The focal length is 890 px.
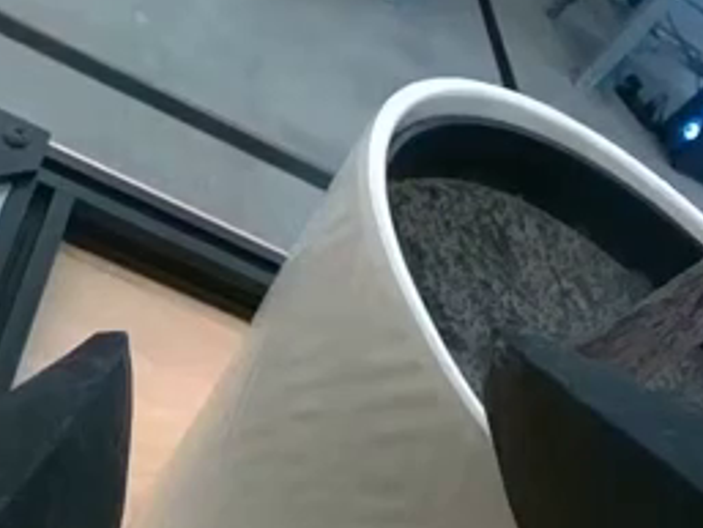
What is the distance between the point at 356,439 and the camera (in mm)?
139

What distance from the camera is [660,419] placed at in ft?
0.28

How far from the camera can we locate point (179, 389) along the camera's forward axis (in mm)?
280

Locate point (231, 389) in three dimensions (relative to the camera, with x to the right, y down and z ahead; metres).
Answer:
(-0.024, 0.025, 0.177)

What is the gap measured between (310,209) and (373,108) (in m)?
0.61

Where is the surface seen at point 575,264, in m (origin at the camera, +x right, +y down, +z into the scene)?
(0.051, 0.000, 0.216)

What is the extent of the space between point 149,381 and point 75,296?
0.119 feet

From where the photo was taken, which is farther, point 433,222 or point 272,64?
point 272,64

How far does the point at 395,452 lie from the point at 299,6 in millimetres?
2635

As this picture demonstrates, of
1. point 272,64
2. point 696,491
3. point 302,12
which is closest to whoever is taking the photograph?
point 696,491

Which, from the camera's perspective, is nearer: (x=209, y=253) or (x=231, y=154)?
(x=209, y=253)

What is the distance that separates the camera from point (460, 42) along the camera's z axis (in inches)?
124.08

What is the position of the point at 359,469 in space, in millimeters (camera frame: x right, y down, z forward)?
(1, 31, 139)

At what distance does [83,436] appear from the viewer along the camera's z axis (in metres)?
0.08

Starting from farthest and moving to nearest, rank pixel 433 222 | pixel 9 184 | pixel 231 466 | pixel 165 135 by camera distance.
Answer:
pixel 165 135 → pixel 9 184 → pixel 433 222 → pixel 231 466

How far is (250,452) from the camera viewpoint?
16.3 centimetres

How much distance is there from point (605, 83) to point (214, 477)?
3661mm

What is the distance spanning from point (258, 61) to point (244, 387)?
2.19 metres

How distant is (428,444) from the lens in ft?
0.42

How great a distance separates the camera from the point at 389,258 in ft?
0.44

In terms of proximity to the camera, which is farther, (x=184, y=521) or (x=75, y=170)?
(x=75, y=170)

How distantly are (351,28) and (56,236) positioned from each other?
8.438 ft

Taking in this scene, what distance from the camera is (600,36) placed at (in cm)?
401.4
